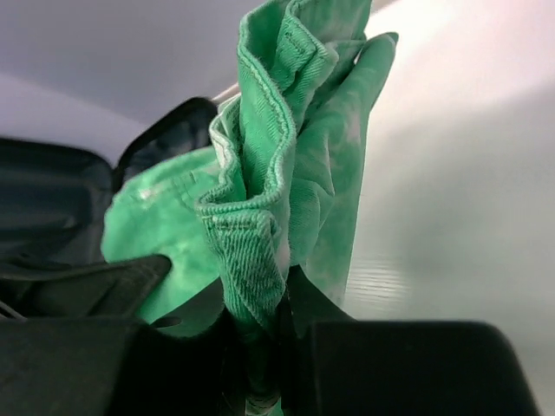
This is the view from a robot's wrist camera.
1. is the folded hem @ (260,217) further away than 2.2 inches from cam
Yes.
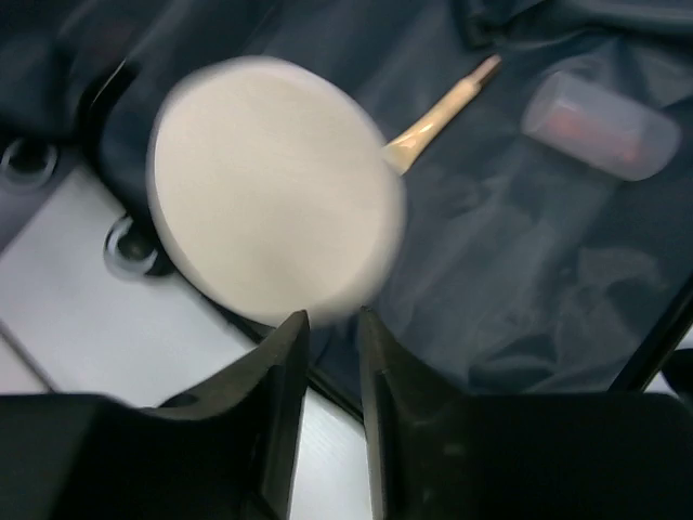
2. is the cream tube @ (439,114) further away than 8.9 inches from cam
Yes.
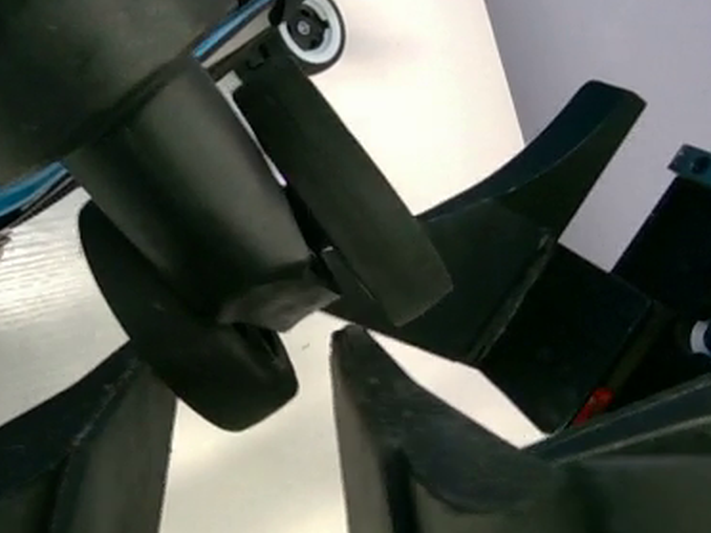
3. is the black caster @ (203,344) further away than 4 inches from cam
Yes.
